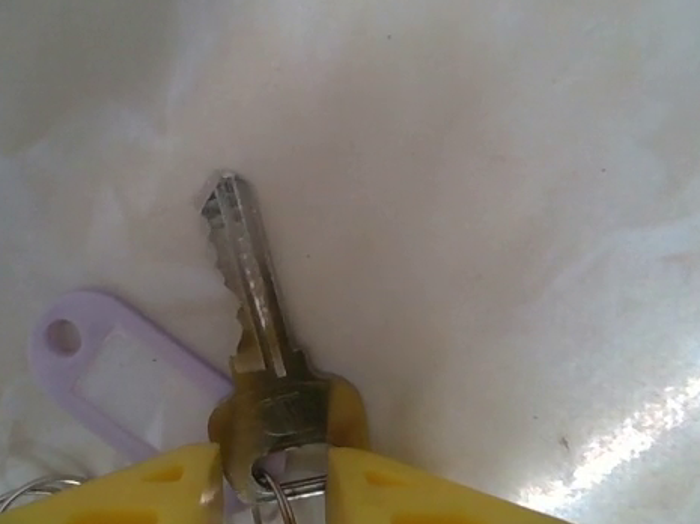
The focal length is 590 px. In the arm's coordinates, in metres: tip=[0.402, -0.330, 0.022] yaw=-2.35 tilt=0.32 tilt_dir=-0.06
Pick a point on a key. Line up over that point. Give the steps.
Key: pixel (258, 300)
Where the gripper would land: (278, 465)
Gap right in the picture ~ -0.003 m
Gap up in the picture ~ 0.028 m
Picture right, in the arm's axes = (cos(yaw), sin(yaw)) = (cos(-2.35), sin(-2.35)) = (-0.703, -0.711)
Picture up, in the arm's axes = (-sin(yaw), cos(yaw)) = (0.711, -0.703)
Move = gap right * picture right + gap up * picture up = -0.003 * (-0.703, -0.711) + 0.028 * (0.711, -0.703) = (0.022, -0.018) m
Target = tip + move = (0.402, -0.330) + (0.022, -0.018) = (0.424, -0.348) m
Length of the move = sqrt(0.022**2 + (-0.018)**2) = 0.028 m
Lined up before the move (within 0.02 m)? 0.028 >= 0.02, so no
